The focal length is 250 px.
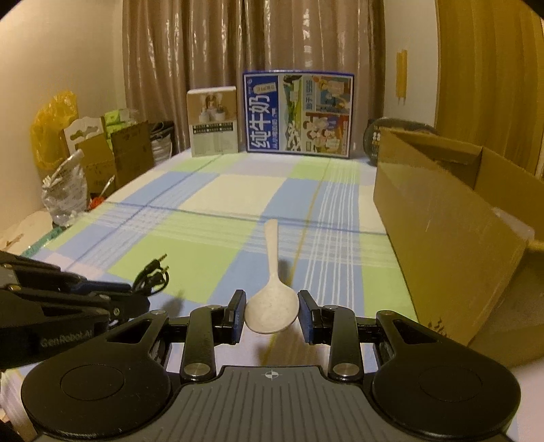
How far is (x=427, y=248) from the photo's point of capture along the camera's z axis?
19.1 centimetres

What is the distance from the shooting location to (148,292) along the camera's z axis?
7.44 inches

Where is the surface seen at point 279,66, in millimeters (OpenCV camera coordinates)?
(56, -997, 1274)

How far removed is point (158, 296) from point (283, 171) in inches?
15.40

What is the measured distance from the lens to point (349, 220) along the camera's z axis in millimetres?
359

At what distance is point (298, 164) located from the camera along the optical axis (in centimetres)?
57.9

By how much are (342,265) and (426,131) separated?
451 mm

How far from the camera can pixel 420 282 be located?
0.664 feet

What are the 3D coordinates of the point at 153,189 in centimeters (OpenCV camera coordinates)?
(-24.0, -9.5, 48.1)

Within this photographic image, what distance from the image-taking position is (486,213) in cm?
10.6

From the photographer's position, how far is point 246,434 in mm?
37

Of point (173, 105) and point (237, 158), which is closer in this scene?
point (237, 158)

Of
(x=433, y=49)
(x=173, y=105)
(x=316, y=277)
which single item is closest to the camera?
(x=316, y=277)

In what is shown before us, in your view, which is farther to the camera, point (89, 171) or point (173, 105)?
point (173, 105)

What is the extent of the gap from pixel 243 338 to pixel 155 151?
4.870 feet

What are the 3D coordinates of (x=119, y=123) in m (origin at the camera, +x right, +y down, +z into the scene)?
(-0.859, -0.635, 1.165)

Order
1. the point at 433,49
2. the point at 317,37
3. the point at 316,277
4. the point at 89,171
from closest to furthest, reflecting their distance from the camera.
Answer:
the point at 316,277 < the point at 433,49 < the point at 89,171 < the point at 317,37

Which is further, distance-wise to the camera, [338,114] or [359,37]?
[359,37]

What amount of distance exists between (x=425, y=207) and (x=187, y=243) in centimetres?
27.6

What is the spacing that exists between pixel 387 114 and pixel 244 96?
3.076 feet

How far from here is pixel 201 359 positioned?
0.201 ft

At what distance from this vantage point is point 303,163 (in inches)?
23.02

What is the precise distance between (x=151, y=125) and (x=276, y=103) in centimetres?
117.7
